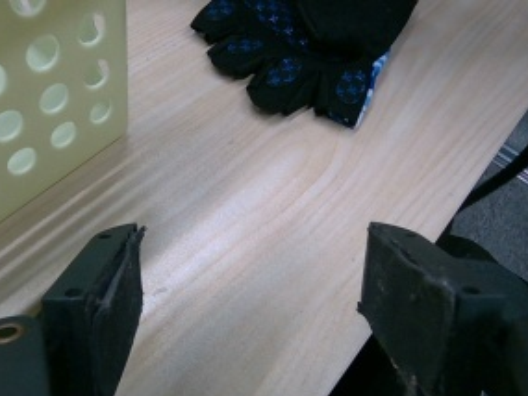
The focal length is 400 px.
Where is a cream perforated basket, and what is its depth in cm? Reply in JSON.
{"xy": [13, 106], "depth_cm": 10.2}
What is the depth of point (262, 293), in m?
0.133
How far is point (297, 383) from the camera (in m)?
0.121
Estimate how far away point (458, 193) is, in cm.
16.6
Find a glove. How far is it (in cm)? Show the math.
Location: (315, 67)
Endpoints: (206, 40), (382, 66)
Apparent size = √((382 − 206)² + (66 − 40)²) = 178 px
True size ≈ 8.1 cm
Distance from the camera = focal length × true size / apparent size = 400 × 8.1 / 178 = 18.2 cm
